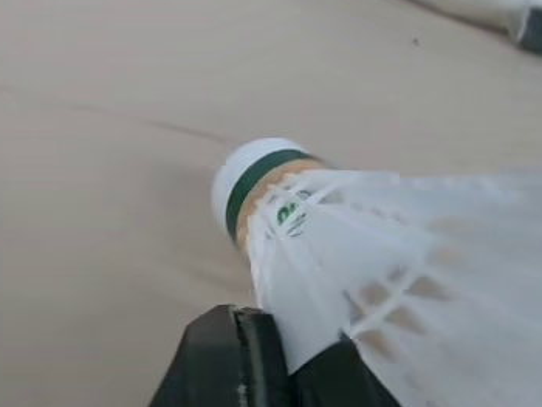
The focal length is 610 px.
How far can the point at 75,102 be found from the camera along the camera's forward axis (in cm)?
19.8

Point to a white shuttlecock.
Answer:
(449, 282)

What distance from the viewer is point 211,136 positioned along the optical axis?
7.70 inches

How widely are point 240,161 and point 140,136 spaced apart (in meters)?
0.065

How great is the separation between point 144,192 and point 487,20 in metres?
0.243

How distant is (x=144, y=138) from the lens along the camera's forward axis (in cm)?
18.7

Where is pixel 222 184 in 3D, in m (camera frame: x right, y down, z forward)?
(-0.011, -0.004, 0.135)

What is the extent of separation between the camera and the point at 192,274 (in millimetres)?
138

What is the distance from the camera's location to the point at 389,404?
67 mm

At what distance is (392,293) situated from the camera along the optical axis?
119mm

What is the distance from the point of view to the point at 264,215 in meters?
0.117

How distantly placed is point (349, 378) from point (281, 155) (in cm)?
6.9

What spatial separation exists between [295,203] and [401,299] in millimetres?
28

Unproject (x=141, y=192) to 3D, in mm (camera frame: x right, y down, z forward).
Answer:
(-35, -3, 161)

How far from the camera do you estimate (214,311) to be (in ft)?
0.270
